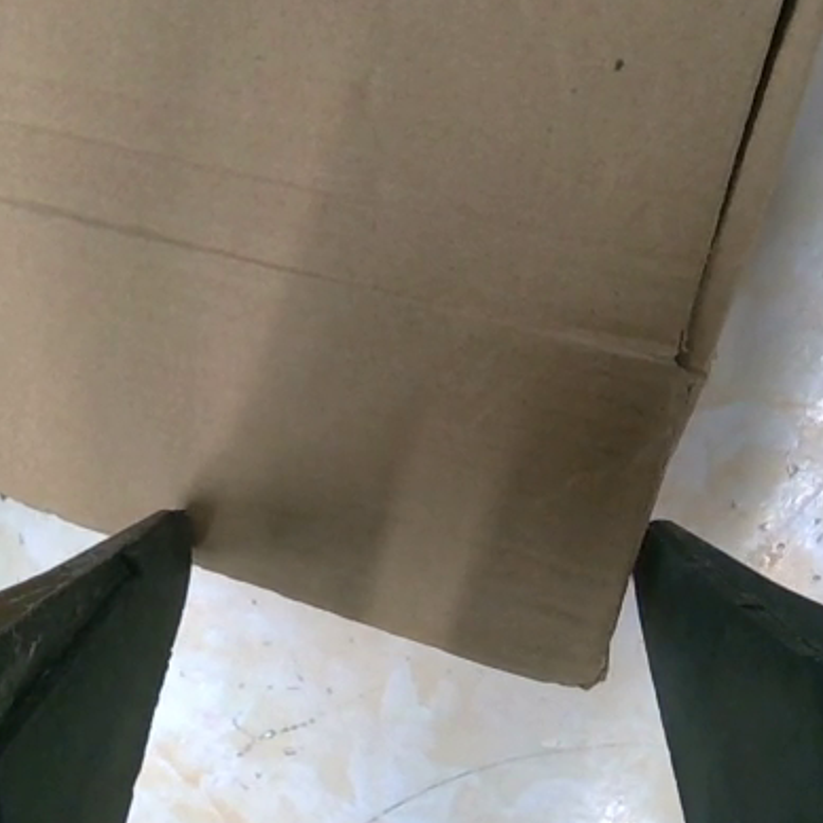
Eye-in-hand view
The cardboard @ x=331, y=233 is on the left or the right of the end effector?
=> left
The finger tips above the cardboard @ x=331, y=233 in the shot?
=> No.
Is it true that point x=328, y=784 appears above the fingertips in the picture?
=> No.
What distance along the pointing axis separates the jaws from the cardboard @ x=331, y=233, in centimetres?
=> The cardboard @ x=331, y=233: 3.0 cm.
